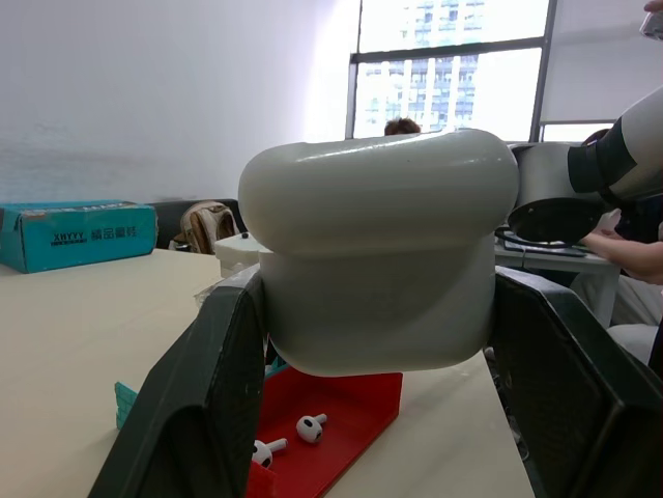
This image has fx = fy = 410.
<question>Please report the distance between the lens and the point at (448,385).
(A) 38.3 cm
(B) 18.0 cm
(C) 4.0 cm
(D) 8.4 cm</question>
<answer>(A) 38.3 cm</answer>
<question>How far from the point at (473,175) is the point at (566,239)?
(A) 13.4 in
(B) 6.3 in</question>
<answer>(A) 13.4 in</answer>
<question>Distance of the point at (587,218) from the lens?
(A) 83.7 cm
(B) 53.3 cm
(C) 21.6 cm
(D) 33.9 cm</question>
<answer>(D) 33.9 cm</answer>
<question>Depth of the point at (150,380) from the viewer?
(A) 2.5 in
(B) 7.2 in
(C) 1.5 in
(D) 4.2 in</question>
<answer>(A) 2.5 in</answer>
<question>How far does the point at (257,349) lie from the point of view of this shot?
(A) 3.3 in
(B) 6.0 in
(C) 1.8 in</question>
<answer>(A) 3.3 in</answer>
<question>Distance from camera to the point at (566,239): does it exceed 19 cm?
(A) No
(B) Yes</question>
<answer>(B) Yes</answer>
